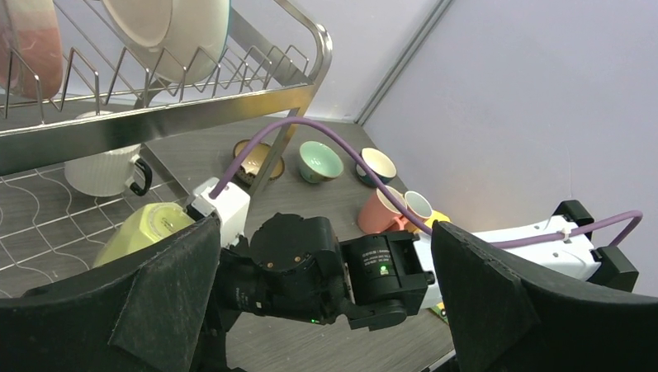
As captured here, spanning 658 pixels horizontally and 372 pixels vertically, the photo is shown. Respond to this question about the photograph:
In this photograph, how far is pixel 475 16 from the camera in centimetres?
92.8

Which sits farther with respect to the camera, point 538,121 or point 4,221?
point 538,121

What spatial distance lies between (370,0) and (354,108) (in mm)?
364

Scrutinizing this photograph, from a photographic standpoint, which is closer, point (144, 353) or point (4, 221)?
point (144, 353)

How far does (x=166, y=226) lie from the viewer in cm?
35.5

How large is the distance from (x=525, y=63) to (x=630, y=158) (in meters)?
0.308

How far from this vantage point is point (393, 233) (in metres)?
0.358

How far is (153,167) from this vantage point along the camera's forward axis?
61.2 centimetres

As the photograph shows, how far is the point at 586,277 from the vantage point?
350 mm

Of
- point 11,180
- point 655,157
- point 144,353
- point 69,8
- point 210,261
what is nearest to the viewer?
point 144,353

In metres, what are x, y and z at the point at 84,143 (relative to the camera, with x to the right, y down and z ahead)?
(-0.148, -0.025, 0.214)

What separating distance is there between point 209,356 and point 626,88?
902 millimetres

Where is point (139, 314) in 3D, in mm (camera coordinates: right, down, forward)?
(-46, 31, 87)

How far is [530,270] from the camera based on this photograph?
9.0 cm

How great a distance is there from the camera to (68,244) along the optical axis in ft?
1.509

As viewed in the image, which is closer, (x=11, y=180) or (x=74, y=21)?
(x=11, y=180)

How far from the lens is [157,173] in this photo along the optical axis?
2.006ft

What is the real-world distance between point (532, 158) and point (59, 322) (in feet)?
3.122

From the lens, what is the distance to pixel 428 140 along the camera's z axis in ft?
3.460

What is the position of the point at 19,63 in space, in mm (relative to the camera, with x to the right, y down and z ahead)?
(-161, -64, 184)

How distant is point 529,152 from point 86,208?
902 mm

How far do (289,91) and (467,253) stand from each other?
278 millimetres

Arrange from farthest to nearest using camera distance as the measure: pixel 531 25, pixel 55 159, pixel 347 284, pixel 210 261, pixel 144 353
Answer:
pixel 531 25, pixel 347 284, pixel 55 159, pixel 210 261, pixel 144 353
